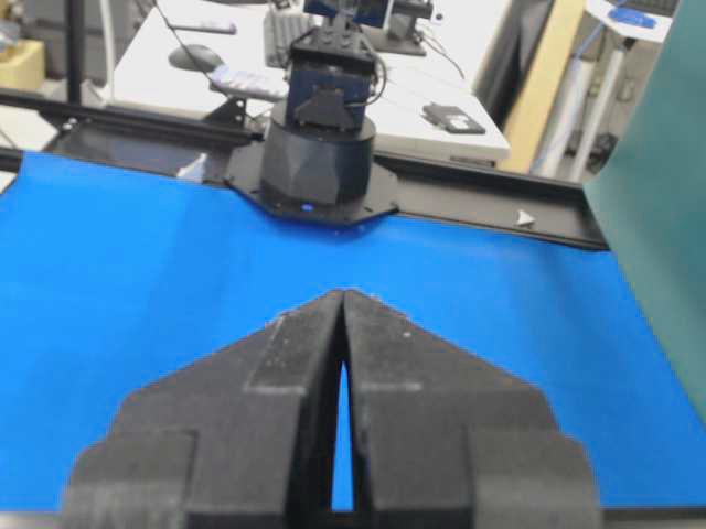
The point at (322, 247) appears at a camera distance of 736 mm.
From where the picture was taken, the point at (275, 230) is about 746 mm away.
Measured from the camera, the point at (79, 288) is 603 mm away.
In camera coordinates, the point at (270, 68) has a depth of 1237 mm.
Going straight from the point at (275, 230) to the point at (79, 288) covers 215 mm.
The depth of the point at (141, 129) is 904 mm.
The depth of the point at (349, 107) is 759 mm.
